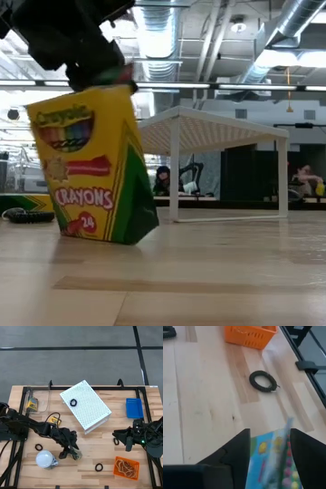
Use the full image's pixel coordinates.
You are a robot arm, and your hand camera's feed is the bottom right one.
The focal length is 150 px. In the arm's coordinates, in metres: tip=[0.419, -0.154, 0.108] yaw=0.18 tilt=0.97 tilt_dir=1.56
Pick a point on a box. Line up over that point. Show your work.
Box: at (274, 459)
Going straight down, the gripper lands at: (263, 445)
Error right in the image ~ 0.004 m
Error up in the image ~ -0.015 m
Image right, in the arm's axes = (cos(yaw), sin(yaw)) = (cos(0.18), sin(0.18)) = (0.984, 0.179)
Image up, in the arm's axes = (-sin(yaw), cos(yaw)) = (-0.179, 0.984)
Move = error right * image right + error up * image up = 0.004 * (0.984, 0.179) + (-0.015) * (-0.179, 0.984) = (0.007, -0.014) m
New position = tip + move = (0.419, -0.154) + (0.007, -0.014) = (0.426, -0.168) m
Distance to move = sqrt(0.007**2 + (-0.014)**2) = 0.016 m
Lined up before the move (within 0.02 m)? 0.016 < 0.02, so yes
